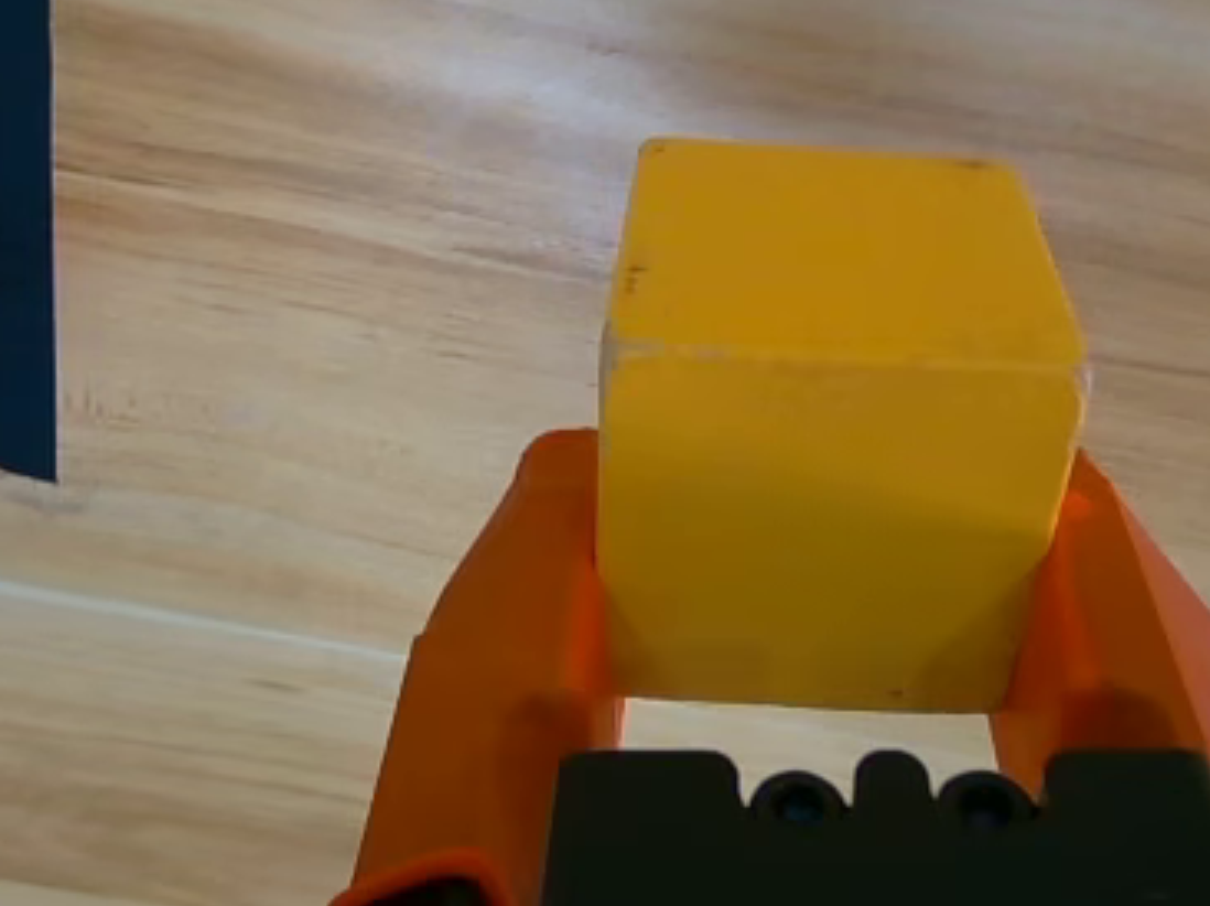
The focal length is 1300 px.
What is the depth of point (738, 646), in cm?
12.5
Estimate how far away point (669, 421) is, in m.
0.11
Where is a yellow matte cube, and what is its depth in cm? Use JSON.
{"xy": [844, 345], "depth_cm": 11.0}
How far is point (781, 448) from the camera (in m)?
0.11
